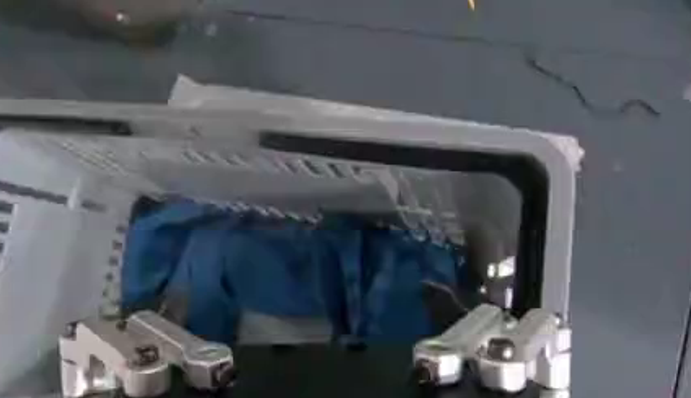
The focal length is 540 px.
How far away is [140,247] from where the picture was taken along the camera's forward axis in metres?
0.514

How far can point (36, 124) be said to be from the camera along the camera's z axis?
36.9cm

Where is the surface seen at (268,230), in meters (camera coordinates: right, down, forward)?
(-0.073, 0.029, 0.501)

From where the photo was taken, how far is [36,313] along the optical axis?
1.448 feet

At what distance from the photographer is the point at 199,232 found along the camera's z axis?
0.506m

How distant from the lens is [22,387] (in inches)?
17.02

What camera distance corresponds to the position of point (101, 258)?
0.499 meters

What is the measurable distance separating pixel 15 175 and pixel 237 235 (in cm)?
19.7

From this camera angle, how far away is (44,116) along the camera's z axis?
1.185 ft

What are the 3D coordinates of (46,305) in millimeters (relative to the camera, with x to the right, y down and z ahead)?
(-262, 94, 449)

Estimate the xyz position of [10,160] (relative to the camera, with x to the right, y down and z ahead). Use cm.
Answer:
(-26.6, -3.0, 39.9)

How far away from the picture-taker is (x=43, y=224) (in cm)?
43.4

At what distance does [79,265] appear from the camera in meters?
0.475
